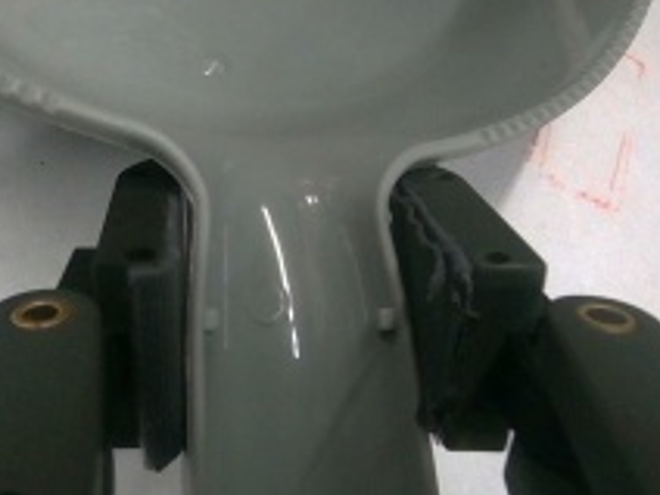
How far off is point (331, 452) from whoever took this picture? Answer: 0.084 m
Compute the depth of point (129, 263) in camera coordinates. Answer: 0.078 m
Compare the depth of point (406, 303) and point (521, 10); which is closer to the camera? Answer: point (406, 303)
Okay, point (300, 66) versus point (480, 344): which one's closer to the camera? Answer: point (480, 344)
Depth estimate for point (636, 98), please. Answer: 0.178 m
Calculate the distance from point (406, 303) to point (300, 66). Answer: 0.062 m
